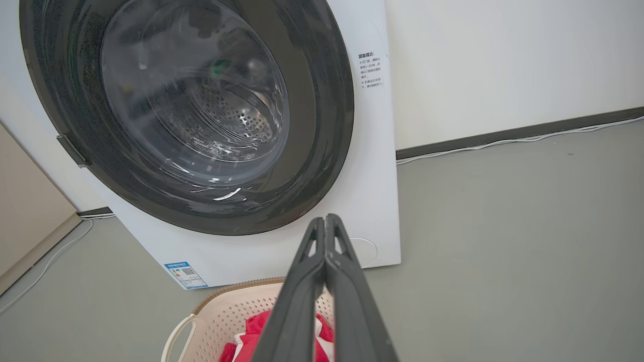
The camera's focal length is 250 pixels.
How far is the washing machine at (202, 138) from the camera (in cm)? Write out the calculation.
Physical size ≈ 56.9 cm
Edges: (62, 146), (393, 129)
Apparent size = √((393 − 62)² + (146 − 129)²) = 331 px
Distance from the camera = focal length × physical size / apparent size = 250 × 56.9 / 331 = 43.0 cm
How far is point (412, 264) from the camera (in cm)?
62.9
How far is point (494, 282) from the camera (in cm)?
53.6
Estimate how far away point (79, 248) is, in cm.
114.6
